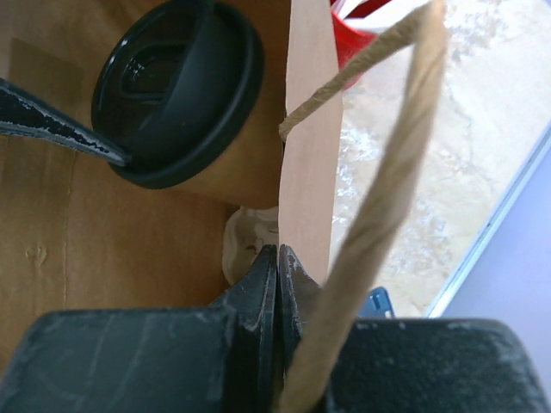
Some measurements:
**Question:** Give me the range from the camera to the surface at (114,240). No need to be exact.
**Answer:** around 9 inches

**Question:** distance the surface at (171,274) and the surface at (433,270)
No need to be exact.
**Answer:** around 15 inches

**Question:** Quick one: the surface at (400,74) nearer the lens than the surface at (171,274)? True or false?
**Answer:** false

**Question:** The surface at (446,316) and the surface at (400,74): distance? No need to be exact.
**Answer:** around 20 inches

